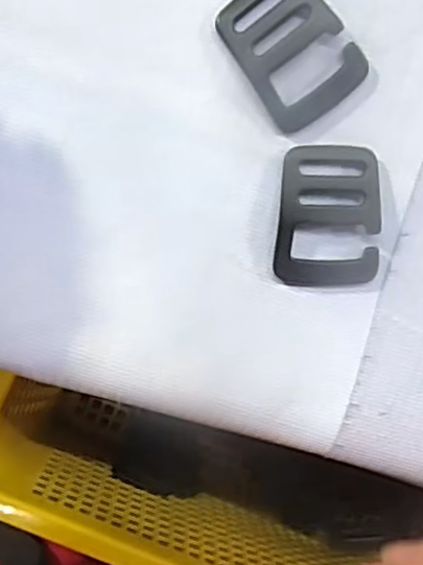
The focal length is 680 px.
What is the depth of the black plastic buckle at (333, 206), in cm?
21.3
